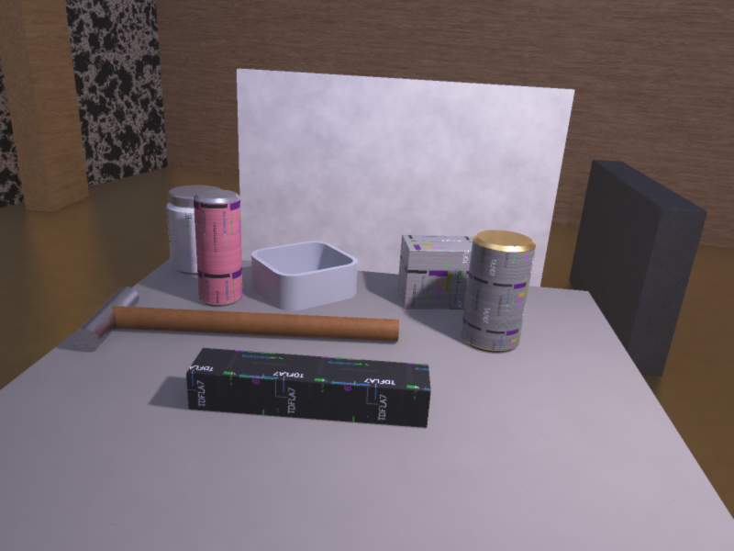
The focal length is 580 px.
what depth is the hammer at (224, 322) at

Roughly 62.6cm

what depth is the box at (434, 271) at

Roughly 71.3cm

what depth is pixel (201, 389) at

Roughly 49.8cm

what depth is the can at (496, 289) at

Roughly 60.5cm

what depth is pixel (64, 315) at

Roughly 202.0cm

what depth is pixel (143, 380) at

Roughly 54.6cm

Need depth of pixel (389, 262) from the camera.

Roughly 120.5cm

